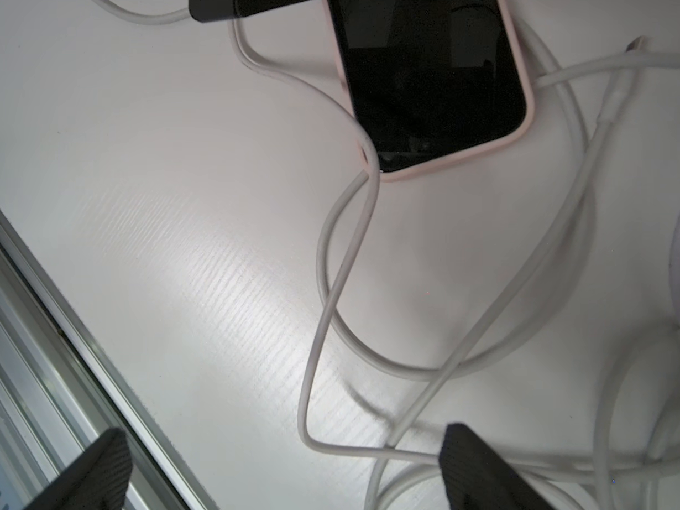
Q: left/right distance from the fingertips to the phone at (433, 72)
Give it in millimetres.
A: Maybe 67mm to the right.
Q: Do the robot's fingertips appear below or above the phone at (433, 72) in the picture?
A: The robot's fingertips appear below the phone at (433, 72) in the picture.
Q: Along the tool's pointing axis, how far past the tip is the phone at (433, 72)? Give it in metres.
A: Roughly 0.131m.
